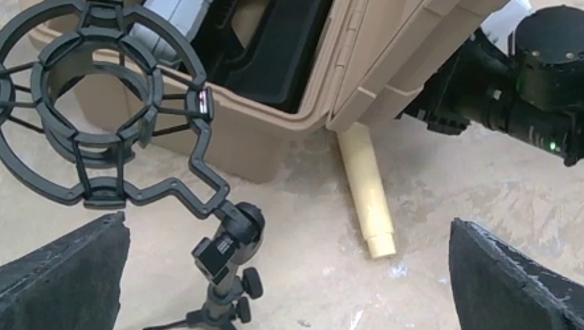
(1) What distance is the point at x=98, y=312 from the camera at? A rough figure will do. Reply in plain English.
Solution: Relative to the camera, the point at x=98, y=312 sits at a depth of 13 cm.
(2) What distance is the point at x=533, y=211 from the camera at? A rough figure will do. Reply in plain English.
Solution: Relative to the camera, the point at x=533, y=211 sits at a depth of 63 cm.
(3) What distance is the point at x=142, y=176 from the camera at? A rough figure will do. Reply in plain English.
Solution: Relative to the camera, the point at x=142, y=176 sits at a depth of 57 cm.
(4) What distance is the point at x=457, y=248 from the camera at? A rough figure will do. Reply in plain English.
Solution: Relative to the camera, the point at x=457, y=248 sits at a depth of 14 cm.
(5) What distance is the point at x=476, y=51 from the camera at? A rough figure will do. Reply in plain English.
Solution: Relative to the camera, the point at x=476, y=51 sits at a depth of 46 cm.
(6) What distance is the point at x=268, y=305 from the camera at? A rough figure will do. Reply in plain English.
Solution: Relative to the camera, the point at x=268, y=305 sits at a depth of 54 cm.
